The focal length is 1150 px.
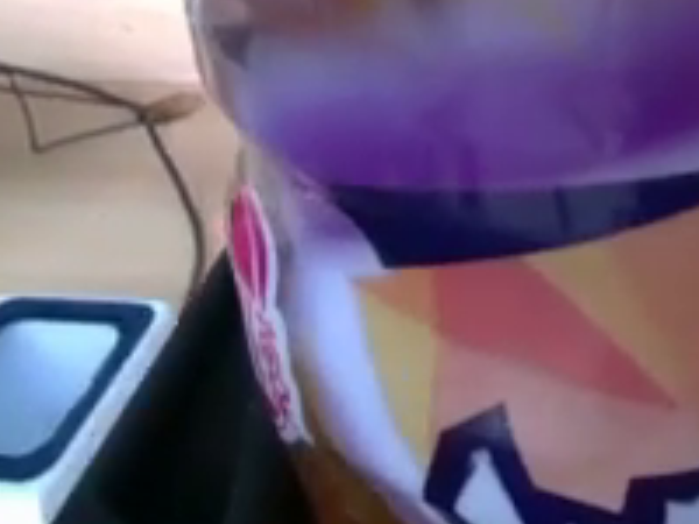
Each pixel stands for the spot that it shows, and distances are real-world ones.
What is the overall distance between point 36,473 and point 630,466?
0.38 metres

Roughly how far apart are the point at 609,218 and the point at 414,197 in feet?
0.04

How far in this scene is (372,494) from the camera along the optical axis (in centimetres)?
7.9

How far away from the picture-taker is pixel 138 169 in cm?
75.0

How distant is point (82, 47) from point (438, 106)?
857mm

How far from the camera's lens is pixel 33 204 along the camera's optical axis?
29.35 inches

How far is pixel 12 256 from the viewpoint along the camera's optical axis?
69.7cm

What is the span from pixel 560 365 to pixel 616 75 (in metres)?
0.02

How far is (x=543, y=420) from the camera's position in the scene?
0.221 ft

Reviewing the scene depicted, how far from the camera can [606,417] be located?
0.217 ft

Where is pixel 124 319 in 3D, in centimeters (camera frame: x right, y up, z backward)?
(-8.8, -2.3, -47.4)

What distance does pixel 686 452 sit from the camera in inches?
2.62

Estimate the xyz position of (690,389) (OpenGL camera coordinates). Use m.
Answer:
(0.020, -0.007, -0.065)

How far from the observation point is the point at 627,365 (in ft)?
0.21

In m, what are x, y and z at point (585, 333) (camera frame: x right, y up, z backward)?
(0.014, -0.004, -0.064)

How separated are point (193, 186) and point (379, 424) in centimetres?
64.5

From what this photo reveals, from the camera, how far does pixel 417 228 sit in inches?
2.58
